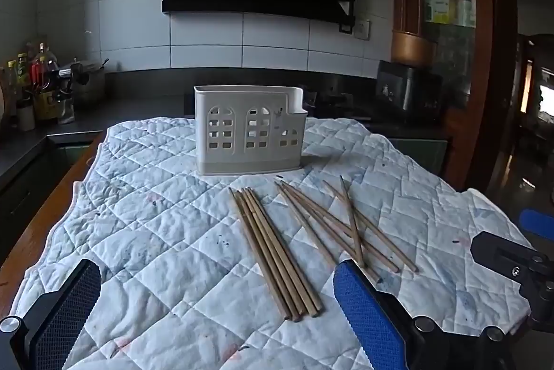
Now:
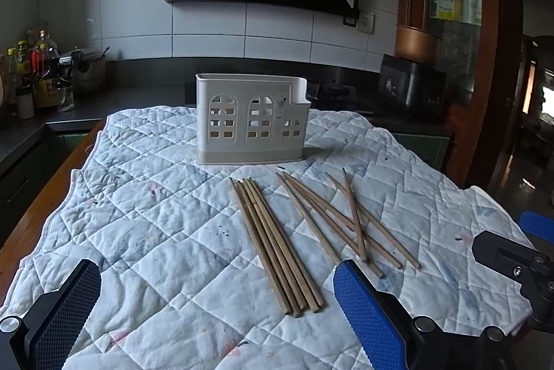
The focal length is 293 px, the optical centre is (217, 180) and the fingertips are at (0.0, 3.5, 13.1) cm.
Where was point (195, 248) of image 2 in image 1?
[196, 257]
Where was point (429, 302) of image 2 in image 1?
[427, 305]
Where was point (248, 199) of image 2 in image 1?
[247, 208]
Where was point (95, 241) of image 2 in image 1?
[98, 251]
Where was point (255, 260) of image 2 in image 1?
[254, 268]
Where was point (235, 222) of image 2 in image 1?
[234, 231]
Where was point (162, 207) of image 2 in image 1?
[163, 218]
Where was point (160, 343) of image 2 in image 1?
[163, 348]
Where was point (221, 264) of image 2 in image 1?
[221, 272]
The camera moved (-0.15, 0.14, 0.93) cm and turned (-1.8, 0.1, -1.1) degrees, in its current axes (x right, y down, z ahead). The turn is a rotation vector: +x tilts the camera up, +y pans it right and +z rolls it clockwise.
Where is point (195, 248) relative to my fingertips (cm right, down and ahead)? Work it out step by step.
In image 1: (196, 257)
Lens distortion: small
Without the rotation = (196, 257) rotated by (1.8, -0.1, 1.1) degrees = (194, 247)
Disparity in x = 194 - 195 = -1 px, too small to triangulate
Depth by eye ≈ 31.1 cm
Right of the camera ≈ -2.4 cm
Down from the camera ≈ 7.4 cm
From the fingertips = (right, down, depth) - fingertips = (-2.4, 7.4, 31.1) - (0.0, 3.5, 13.1) = (-2.4, 3.9, 18.0) cm
Would closing now pinch that exact spot? no
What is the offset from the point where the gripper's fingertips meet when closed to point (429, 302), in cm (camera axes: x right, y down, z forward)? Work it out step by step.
In image 1: (427, 305)
Lens distortion: too large to triangulate
Depth by eye ≈ 22.3 cm
Right of the camera ≈ 22.0 cm
Down from the camera ≈ 12.7 cm
From the fingertips = (right, down, depth) - fingertips = (22.0, 12.7, 22.3) - (0.0, 3.5, 13.1) = (22.0, 9.2, 9.2) cm
Would closing now pinch that exact spot? no
